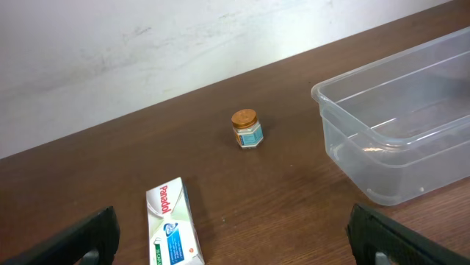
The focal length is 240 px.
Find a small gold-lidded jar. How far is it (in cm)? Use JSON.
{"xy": [247, 126], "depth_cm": 36.0}
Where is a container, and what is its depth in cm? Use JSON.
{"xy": [395, 103], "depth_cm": 32.8}
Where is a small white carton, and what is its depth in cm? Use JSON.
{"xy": [173, 243], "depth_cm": 24.8}
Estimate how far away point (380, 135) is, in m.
0.21
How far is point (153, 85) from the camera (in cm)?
59.3
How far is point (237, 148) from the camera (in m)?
0.39
